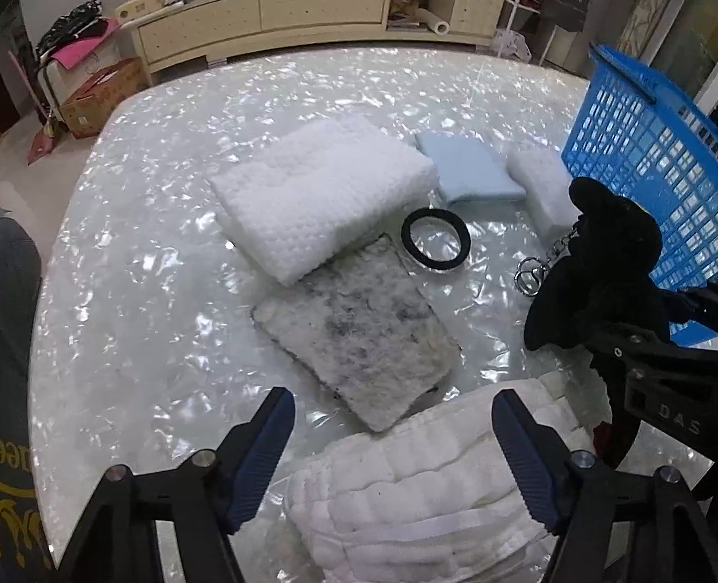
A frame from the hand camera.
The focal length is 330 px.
Question: need distance the shiny table at column 143, row 266 to the white sponge at column 543, row 185
In cm, please.
Answer: Looks like 30.6 centimetres.

Question: Pick the farther one: the shiny table at column 143, row 266 or the light blue cloth at column 471, row 169.
Answer: the light blue cloth

Question: Please report the distance between the lens and pixel column 477, row 144. In cm, please.
Answer: I'd estimate 26.2 centimetres.

Question: Which is more close to camera, the folded white quilted cloth at column 419, row 491 or the white sponge at column 543, row 185?
Answer: The folded white quilted cloth is closer to the camera.

Question: Find the depth of the black plush toy at column 601, row 266. In cm, please.
Answer: 14.9 centimetres.

